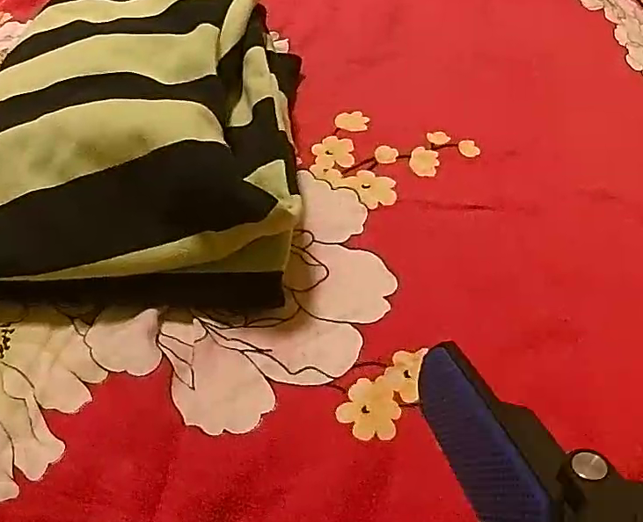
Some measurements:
(1) In this picture, how far from the camera is point <347, 511>?
[1] 86mm
[2] 296mm
[3] 196mm
[4] 129mm
Solution: [3] 196mm
(2) Which is the more distant of point <346, 337> and point <267, 444>?
[1] point <346, 337>
[2] point <267, 444>
Solution: [1] point <346, 337>
(3) Now find how far point <424, 31> is from point <267, 444>.
[1] 822mm
[2] 1264mm
[3] 534mm
[4] 347mm
Solution: [4] 347mm
(4) Depth of point <390, 322> from the viewer?
[1] 390mm
[2] 612mm
[3] 249mm
[4] 960mm
Solution: [3] 249mm
(5) How far away does point <582, 437> sit from the point where this was shot?
[1] 437mm
[2] 213mm
[3] 104mm
[4] 896mm
Solution: [2] 213mm
